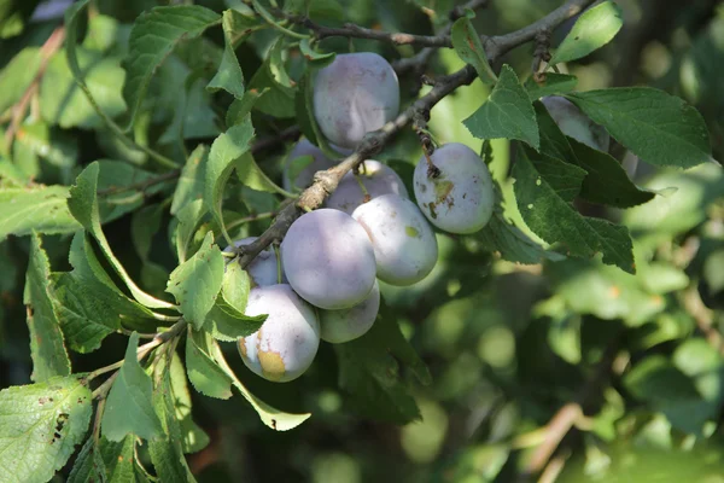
estimated depth of the cluster of plums:
0.470 m
estimated depth of the plum at <328, 260>:
0.453 m
estimated depth of the green leaf at <42, 319>:
0.491 m
estimated depth of the plum with yellow blemish at <280, 335>:
0.458 m
estimated depth of point <600, 174>:
0.509 m
estimated depth of point <339, 254>:
0.456 m
camera-to-point <424, 252> distance:
0.482 m
